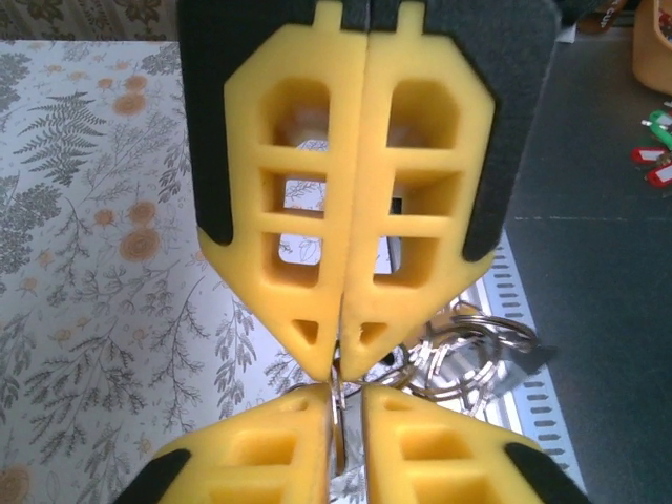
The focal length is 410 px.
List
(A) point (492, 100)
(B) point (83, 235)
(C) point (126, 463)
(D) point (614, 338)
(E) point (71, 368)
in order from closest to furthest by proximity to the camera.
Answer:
1. (A) point (492, 100)
2. (C) point (126, 463)
3. (E) point (71, 368)
4. (D) point (614, 338)
5. (B) point (83, 235)

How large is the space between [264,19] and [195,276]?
0.38m

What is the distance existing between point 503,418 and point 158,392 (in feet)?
0.97

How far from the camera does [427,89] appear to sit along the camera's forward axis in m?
0.06

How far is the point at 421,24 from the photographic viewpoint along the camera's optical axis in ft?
0.18

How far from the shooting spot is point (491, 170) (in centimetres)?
6.4

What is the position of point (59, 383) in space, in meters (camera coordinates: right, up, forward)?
(-0.239, -0.112, 0.345)

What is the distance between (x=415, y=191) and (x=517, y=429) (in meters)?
0.34

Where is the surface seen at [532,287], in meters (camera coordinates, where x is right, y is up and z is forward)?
(0.197, -0.035, 0.414)

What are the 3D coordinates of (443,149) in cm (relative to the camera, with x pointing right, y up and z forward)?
(1.7, 1.6, 6.5)

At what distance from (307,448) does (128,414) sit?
0.34 metres

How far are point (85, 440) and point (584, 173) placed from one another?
58.3 centimetres

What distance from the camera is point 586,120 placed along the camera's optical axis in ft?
1.78

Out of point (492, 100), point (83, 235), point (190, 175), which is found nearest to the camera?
point (492, 100)

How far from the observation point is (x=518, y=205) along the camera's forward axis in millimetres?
465

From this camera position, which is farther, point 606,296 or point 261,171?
point 606,296

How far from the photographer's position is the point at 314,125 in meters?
0.07

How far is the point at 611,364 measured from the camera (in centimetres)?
37.7

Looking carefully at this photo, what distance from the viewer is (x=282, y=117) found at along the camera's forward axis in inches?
2.75

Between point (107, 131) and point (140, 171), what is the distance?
0.08 meters

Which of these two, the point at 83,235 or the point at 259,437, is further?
the point at 83,235

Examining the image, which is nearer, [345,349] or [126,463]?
[345,349]

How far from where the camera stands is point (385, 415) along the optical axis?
2.91 inches
